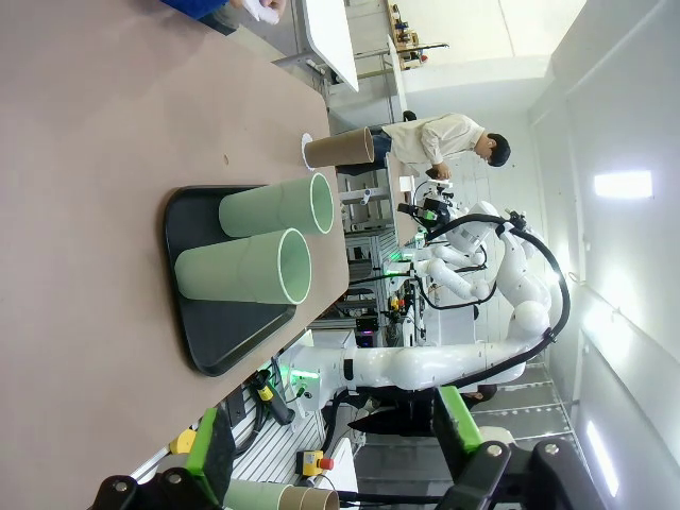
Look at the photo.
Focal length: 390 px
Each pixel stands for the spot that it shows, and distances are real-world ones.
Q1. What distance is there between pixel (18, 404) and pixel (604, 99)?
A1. 4.25 m.

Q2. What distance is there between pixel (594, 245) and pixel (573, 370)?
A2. 1.48 m.

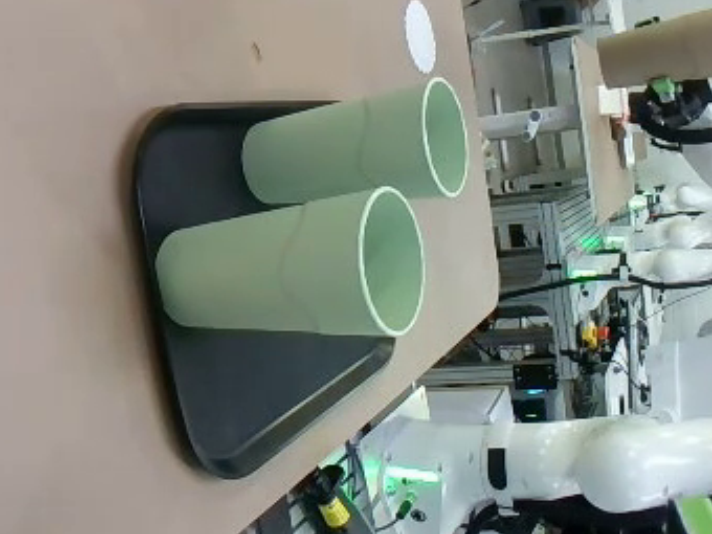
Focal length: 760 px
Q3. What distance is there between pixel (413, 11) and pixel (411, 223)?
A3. 0.61 m.

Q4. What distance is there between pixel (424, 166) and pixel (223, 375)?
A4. 0.21 m.

